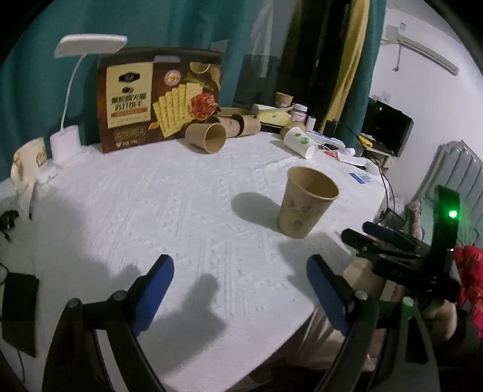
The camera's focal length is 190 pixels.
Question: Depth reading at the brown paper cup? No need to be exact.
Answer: 8 inches

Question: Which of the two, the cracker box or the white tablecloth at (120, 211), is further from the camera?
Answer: the cracker box

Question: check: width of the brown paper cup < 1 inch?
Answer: no

